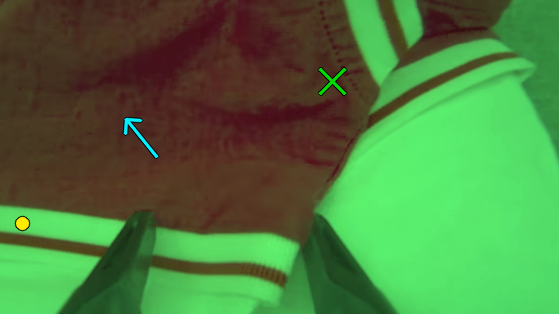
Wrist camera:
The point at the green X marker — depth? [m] Estimated at 0.109 m.
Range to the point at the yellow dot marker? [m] 0.095 m or so.
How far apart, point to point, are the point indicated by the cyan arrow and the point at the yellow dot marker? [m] 0.044 m
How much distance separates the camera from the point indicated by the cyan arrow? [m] About 0.106 m.
